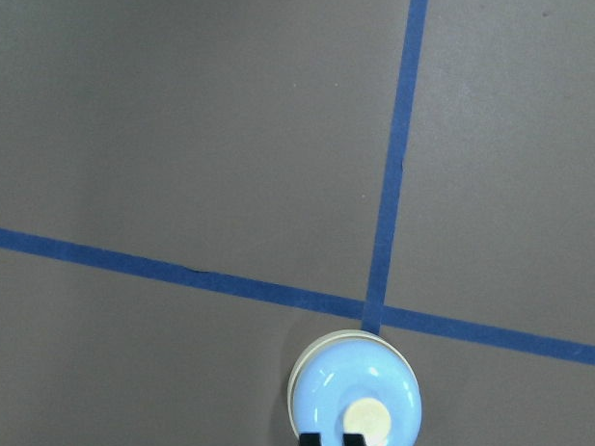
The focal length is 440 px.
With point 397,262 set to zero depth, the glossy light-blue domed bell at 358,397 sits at -4.6 centimeters.
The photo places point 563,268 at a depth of 24.0 centimeters.
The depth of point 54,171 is 24.1 centimeters.
